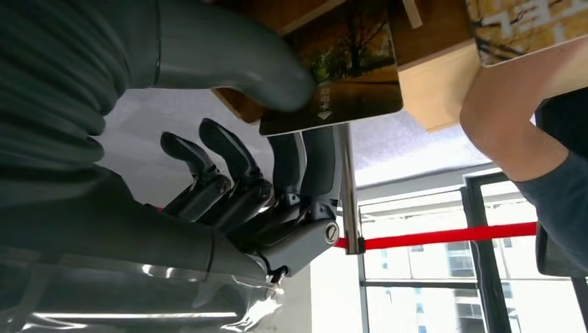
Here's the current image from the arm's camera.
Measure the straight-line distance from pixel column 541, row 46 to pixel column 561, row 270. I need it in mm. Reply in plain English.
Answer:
About 637 millimeters apart.
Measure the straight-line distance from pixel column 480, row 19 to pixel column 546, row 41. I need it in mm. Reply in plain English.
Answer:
About 15 millimeters apart.
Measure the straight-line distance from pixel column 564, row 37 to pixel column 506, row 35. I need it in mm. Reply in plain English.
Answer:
About 11 millimeters apart.
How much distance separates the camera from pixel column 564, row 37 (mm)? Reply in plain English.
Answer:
Its depth is about 68 millimeters.
